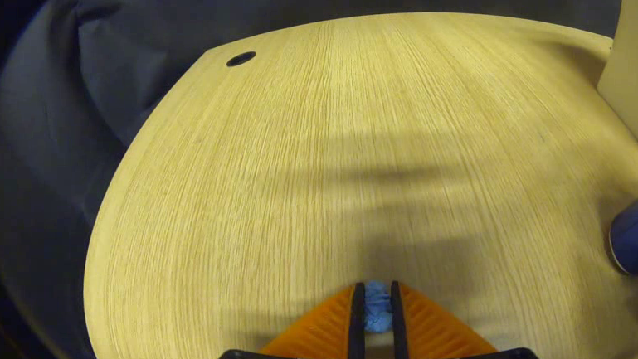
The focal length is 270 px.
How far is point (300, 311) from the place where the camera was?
157mm

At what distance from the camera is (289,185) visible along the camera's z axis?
0.223 meters

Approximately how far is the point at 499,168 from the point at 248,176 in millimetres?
221

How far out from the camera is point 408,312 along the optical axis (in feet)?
0.345

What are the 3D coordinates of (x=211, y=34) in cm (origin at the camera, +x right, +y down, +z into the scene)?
(-26.0, -35.5, 47.4)

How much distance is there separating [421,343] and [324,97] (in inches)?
10.96

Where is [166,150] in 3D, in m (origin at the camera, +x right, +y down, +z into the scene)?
(-0.207, -0.042, 0.313)

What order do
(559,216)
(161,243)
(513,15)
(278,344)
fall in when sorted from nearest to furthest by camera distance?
(278,344) < (559,216) < (161,243) < (513,15)

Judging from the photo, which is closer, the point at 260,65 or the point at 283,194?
the point at 283,194

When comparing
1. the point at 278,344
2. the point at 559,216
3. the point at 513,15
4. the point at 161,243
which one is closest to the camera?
the point at 278,344

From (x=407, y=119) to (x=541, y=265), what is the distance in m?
0.188

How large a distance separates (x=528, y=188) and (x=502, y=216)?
0.041 metres

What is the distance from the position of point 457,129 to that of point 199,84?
418 mm

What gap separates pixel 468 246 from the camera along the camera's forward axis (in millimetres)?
153

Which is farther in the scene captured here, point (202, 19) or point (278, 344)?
point (202, 19)

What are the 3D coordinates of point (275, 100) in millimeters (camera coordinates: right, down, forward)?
(-56, -107, 309)

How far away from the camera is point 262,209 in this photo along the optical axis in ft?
0.707

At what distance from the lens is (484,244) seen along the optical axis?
150 mm

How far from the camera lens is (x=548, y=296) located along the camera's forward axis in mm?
111

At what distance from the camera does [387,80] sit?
0.940ft

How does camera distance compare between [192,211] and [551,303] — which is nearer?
[551,303]

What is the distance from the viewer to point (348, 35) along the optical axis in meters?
0.398

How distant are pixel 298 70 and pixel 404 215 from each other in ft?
0.911
